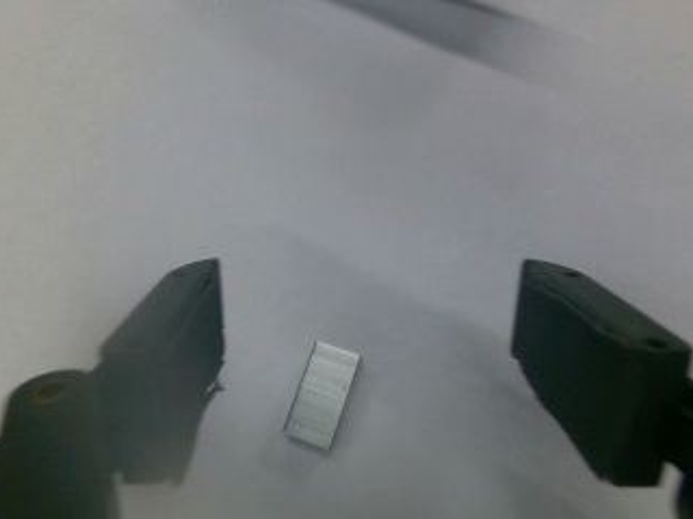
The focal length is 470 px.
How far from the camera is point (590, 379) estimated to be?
0.073m

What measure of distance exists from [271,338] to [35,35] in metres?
0.172

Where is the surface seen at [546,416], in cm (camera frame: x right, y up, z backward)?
(4.9, -3.9, -11.8)

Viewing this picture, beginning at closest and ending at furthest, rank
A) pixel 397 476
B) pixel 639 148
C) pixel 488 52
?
pixel 397 476, pixel 639 148, pixel 488 52

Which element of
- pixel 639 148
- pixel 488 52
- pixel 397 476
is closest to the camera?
pixel 397 476

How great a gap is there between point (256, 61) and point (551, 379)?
0.149 m

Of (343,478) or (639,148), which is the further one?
(639,148)

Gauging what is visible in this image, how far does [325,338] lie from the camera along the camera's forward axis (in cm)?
13.1

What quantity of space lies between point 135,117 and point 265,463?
0.129m

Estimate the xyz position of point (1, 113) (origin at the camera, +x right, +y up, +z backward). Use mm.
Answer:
(-135, 57, -177)

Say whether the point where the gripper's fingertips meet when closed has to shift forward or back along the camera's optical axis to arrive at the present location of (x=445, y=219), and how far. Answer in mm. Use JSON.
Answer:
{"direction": "forward", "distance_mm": 29}

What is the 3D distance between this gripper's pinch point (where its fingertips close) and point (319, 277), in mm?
28

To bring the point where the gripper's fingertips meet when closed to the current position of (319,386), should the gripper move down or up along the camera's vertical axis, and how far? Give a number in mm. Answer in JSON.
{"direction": "down", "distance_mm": 27}

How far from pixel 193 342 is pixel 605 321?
0.064 m

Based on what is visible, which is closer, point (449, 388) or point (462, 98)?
point (449, 388)

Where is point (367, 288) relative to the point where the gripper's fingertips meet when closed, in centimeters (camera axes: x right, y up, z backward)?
(0.2, -0.2, -2.3)

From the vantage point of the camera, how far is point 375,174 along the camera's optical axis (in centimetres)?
15.0

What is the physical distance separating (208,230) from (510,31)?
0.411 feet

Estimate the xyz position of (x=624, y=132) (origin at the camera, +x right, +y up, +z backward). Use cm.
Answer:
(8.5, 3.9, -14.7)

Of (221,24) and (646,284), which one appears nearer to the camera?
(646,284)

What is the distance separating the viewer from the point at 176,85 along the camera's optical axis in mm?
173

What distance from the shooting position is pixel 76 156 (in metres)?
0.165

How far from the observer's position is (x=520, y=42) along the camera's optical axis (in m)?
0.165

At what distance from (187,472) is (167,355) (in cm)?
7.3

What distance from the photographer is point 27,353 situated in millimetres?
138

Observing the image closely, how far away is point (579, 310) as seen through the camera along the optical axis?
0.077 metres

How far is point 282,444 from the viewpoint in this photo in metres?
0.121
